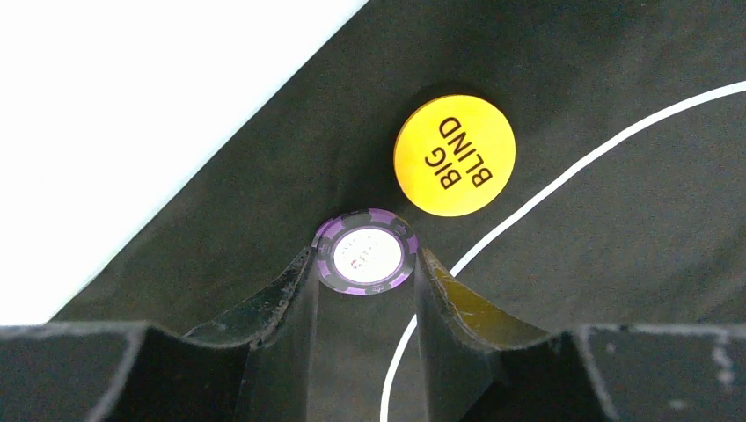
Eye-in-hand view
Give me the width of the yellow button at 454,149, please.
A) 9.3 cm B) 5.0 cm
B)
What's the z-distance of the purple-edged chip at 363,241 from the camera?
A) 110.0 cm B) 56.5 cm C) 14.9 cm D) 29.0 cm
C)
